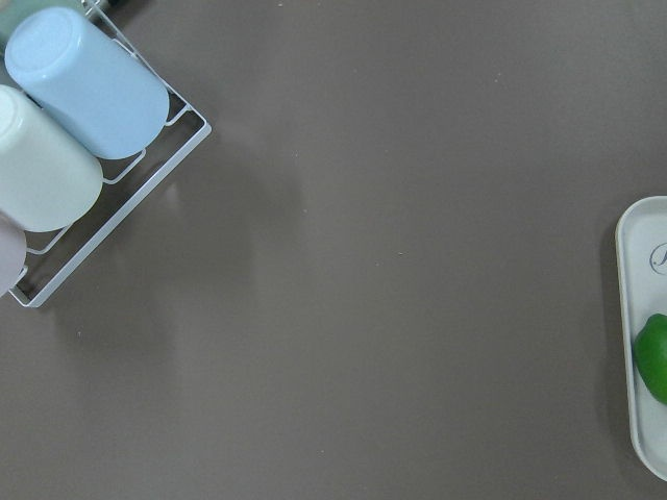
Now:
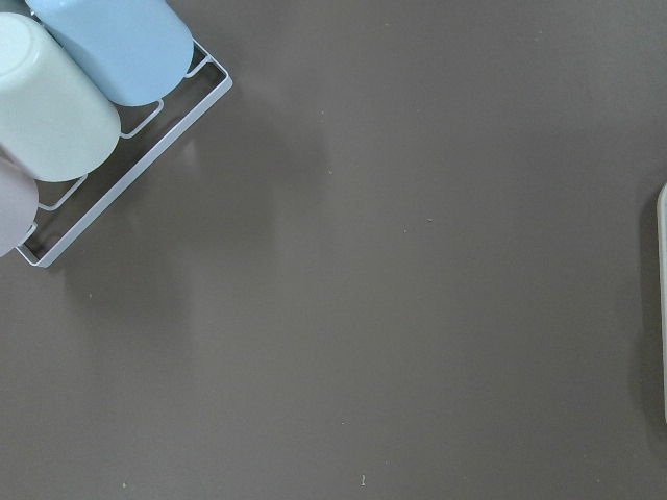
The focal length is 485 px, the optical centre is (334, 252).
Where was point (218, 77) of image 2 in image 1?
[197, 124]
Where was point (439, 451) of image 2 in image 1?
[414, 477]
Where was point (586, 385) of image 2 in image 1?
[552, 410]
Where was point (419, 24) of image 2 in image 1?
[385, 69]
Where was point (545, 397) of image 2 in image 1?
[514, 422]
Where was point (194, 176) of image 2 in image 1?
[176, 218]
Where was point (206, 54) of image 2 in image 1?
[185, 103]
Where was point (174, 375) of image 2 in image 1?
[160, 409]
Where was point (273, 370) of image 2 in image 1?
[254, 402]
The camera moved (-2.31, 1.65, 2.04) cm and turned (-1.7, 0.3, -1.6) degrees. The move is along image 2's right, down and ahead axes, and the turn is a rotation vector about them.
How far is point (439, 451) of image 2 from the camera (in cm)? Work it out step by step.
In image 1: (414, 477)
Lens distortion: small
Without the rotation = (414, 477) rotated by (1.7, -0.3, 1.6) degrees = (404, 462)
Parallax in x = 404 − 439 = -35 px
Pixels from centre = 404 − 334 = 70 px
Depth = (focal length × move right − pixels from centre × move ahead) ÷ parallax = (485 × (-2.31) − 70 × 2.04) ÷ (-35) = (-1120.35 − 142.8) ÷ (-35) = -1263.15 ÷ (-35) = 36.1 cm
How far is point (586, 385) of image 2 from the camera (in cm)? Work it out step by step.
In image 1: (552, 410)
Lens distortion: small
Without the rotation = (552, 410) rotated by (1.7, -0.3, 1.6) degrees = (543, 400)
Parallax in x = 543 − 586 = -43 px
Pixels from centre = 543 − 334 = 209 px
Depth = (focal length × move right − pixels from centre × move ahead) ÷ parallax = (485 × (-2.31) − 209 × 2.04) ÷ (-43) = (-1120.35 − 426.36) ÷ (-43) = -1546.71 ÷ (-43) = 36.0 cm
